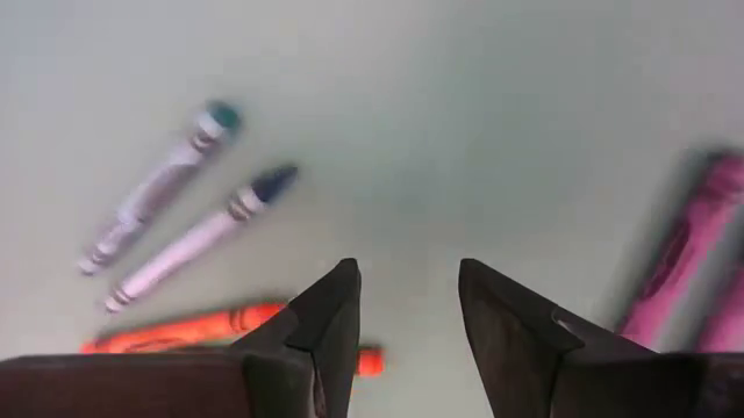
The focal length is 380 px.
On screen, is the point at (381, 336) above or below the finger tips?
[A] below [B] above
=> [A]
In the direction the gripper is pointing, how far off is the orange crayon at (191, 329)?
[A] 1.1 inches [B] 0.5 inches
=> [B]
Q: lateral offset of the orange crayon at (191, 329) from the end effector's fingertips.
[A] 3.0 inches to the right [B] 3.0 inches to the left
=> [B]
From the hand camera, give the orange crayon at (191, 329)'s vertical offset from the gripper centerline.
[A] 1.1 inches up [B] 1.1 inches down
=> [B]
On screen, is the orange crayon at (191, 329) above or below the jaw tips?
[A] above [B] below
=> [B]
